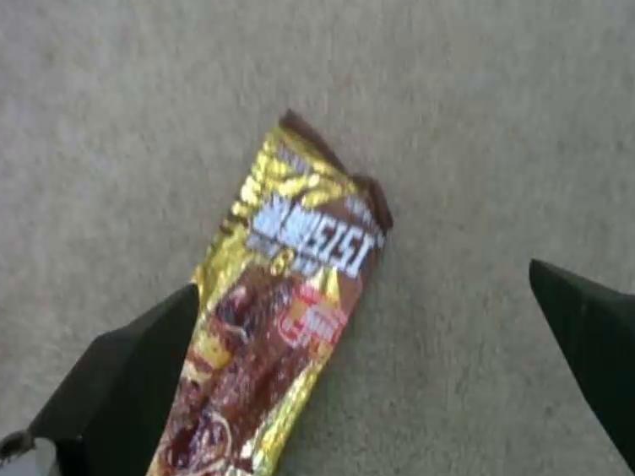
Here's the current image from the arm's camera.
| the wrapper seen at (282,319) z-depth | 7 in |
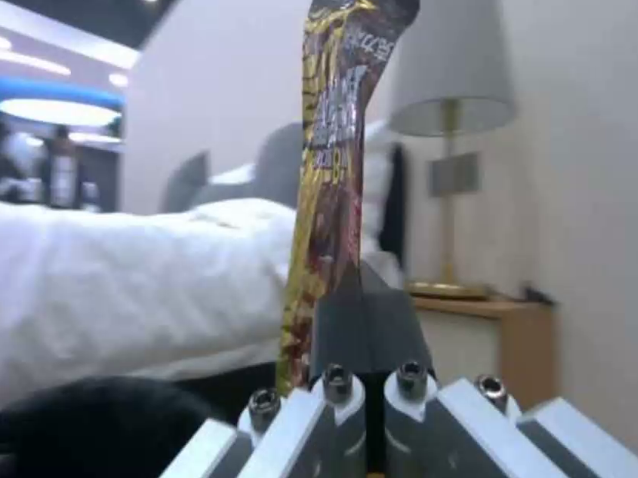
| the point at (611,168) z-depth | 34 in |
